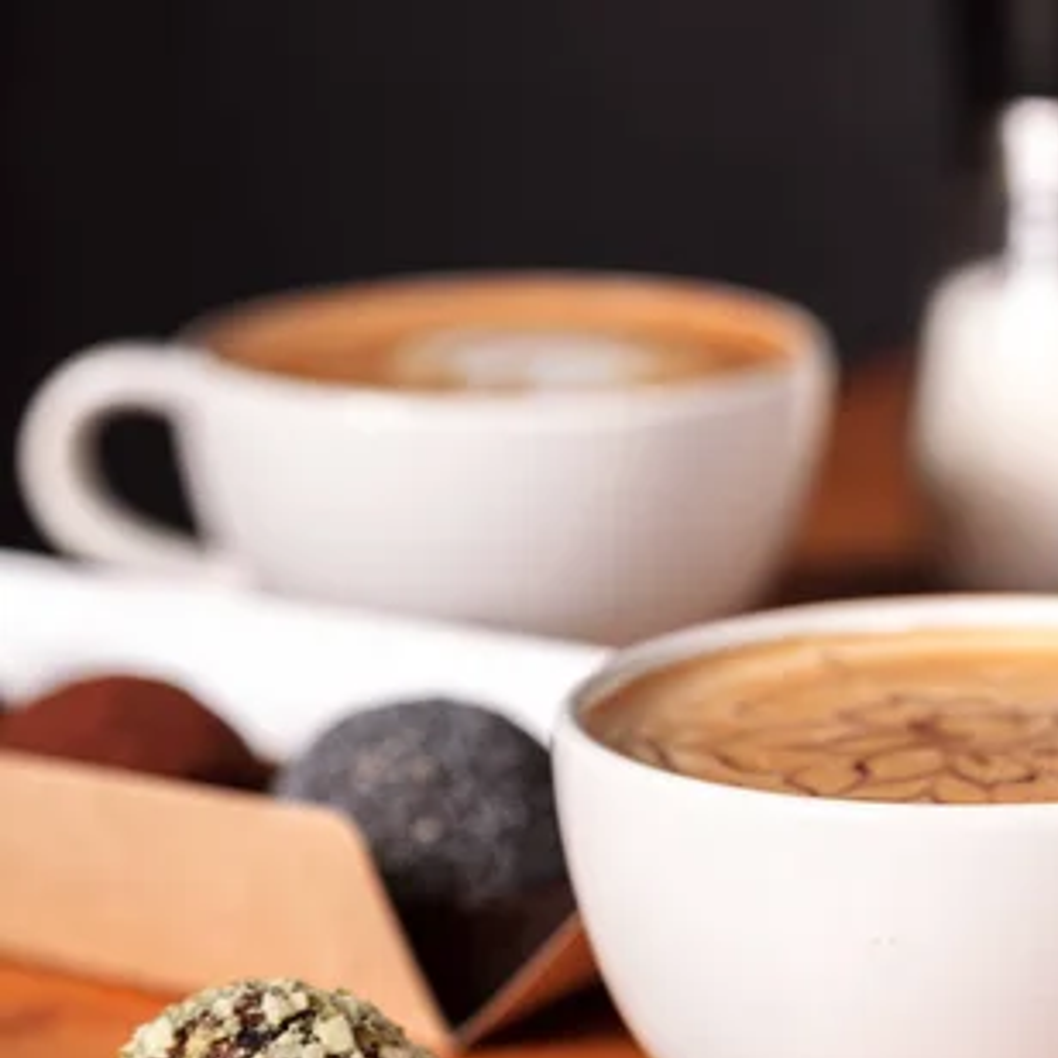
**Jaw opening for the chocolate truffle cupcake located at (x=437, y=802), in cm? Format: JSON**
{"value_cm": 3.7}

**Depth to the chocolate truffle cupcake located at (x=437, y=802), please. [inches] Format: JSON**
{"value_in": 27.6}

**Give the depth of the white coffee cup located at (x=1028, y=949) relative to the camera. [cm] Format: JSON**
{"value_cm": 61.4}

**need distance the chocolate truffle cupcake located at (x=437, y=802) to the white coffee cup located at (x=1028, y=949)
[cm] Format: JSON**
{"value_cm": 11.9}

